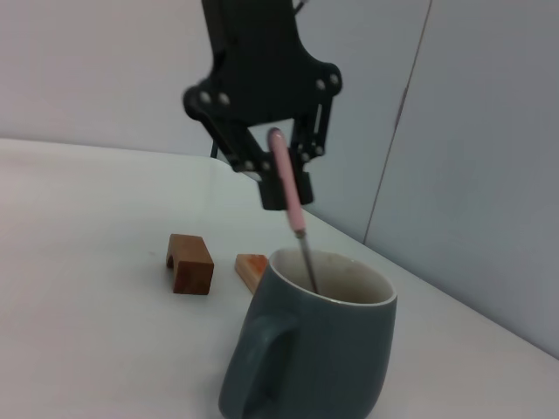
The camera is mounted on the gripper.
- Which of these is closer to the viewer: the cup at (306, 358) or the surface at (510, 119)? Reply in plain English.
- Between the cup at (306, 358) and the surface at (510, 119), the one more in the foreground is the cup at (306, 358).
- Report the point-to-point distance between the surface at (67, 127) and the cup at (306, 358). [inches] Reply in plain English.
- Taking depth into account, the surface at (67, 127) and the cup at (306, 358) are 26.1 in apart.
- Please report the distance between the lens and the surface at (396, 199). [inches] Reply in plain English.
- From the viewpoint of this photo, the surface at (396, 199) is 25.0 in away.
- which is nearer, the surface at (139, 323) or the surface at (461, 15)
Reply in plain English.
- The nearer to the camera, of the surface at (139, 323) and the surface at (461, 15), is the surface at (139, 323).
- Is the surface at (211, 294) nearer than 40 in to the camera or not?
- Yes
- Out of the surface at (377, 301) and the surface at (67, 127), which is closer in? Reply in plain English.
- Of the surface at (67, 127) and the surface at (377, 301), the one nearer the lens is the surface at (377, 301).
